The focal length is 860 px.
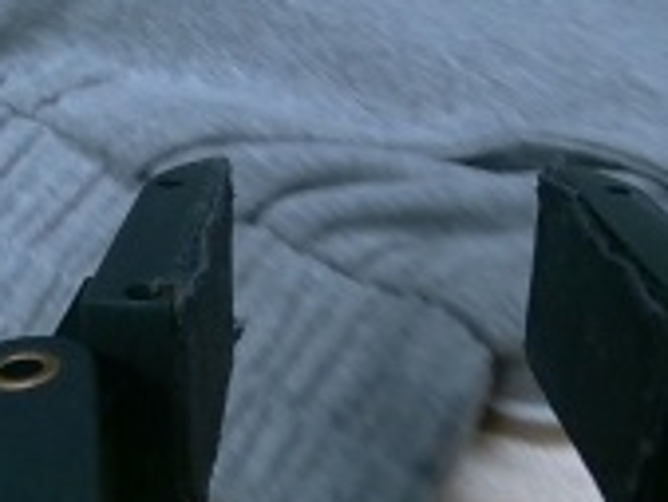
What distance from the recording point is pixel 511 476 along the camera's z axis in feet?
0.435

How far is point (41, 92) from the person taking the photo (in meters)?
0.170

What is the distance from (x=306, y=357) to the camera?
136mm

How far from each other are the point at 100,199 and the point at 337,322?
0.050 metres

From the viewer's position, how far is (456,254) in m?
0.143

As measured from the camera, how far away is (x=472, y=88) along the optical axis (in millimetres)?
169

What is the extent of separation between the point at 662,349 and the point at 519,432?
2.21 inches

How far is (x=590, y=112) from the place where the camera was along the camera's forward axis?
0.165 meters

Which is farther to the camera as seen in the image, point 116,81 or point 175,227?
point 116,81

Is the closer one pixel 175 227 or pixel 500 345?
pixel 175 227

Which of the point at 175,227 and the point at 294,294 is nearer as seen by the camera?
the point at 175,227

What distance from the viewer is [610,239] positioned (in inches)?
3.41

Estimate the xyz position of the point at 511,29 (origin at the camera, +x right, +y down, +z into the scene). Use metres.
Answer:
(0.037, -0.046, 0.177)

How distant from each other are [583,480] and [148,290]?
8.7cm

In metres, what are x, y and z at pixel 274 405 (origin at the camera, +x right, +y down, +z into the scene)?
(-0.009, 0.023, 0.133)

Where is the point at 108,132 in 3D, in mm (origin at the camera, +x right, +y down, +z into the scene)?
(-43, -23, 161)

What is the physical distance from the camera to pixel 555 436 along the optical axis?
0.135 m

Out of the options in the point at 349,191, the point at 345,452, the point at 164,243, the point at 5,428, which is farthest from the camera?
the point at 349,191

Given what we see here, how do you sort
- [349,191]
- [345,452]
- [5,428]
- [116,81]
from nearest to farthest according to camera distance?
[5,428] < [345,452] < [349,191] < [116,81]

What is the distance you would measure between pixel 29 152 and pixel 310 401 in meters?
0.075

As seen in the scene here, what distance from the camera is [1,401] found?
0.068 m

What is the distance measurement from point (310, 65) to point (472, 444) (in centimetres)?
8.3

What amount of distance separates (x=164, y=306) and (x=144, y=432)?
0.040 feet
